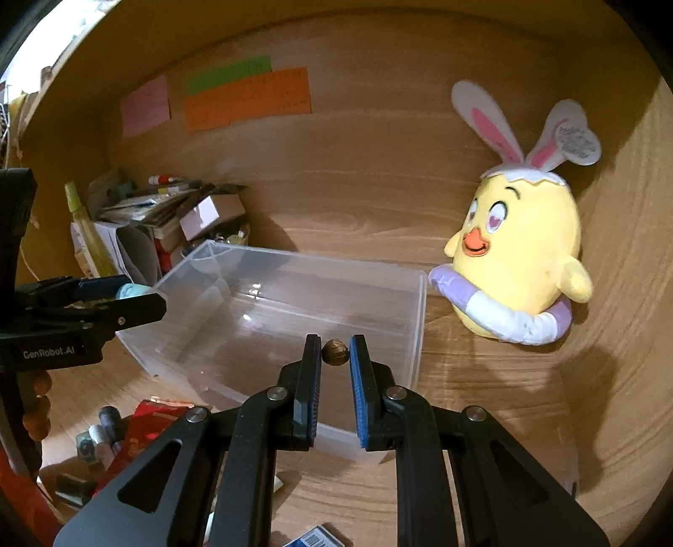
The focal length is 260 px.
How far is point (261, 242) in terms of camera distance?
402mm

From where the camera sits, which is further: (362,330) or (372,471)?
(362,330)

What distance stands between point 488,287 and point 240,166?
1.134 feet

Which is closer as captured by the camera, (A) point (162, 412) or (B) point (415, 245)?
(A) point (162, 412)

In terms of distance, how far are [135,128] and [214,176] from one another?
0.714ft

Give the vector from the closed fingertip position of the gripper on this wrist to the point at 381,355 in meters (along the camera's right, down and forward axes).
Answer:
(0.047, 0.039, 0.116)

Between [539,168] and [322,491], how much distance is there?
32.8 cm

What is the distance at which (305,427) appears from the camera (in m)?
0.067

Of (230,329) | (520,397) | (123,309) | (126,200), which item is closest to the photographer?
(123,309)

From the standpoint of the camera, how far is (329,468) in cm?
15.9

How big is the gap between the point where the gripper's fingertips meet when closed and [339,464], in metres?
0.110

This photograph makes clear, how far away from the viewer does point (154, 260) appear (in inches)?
12.59

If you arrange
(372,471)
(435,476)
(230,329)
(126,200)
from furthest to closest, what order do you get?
(126,200) → (230,329) → (372,471) → (435,476)

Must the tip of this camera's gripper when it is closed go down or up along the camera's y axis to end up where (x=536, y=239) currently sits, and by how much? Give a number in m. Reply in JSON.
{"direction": "up", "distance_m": 0.068}

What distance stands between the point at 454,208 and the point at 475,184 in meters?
0.043

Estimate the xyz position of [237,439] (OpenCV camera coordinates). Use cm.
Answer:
(-2.5, 4.2, 5.6)

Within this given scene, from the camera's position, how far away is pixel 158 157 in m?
0.344

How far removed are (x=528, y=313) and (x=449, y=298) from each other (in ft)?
0.246

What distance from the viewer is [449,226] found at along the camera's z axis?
1.043ft

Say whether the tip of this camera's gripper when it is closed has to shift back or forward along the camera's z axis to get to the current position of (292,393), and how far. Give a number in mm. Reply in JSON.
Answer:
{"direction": "back", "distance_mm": 49}

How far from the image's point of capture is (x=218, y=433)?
6.4 cm

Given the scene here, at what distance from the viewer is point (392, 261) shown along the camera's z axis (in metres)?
0.370

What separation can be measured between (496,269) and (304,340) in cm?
19.8

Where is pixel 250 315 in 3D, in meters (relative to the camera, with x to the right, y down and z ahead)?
(-0.097, 0.043, 0.299)

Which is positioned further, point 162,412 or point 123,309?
point 162,412

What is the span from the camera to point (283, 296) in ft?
0.996

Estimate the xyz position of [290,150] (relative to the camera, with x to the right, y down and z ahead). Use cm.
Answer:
(-5.4, -16.8, 30.9)
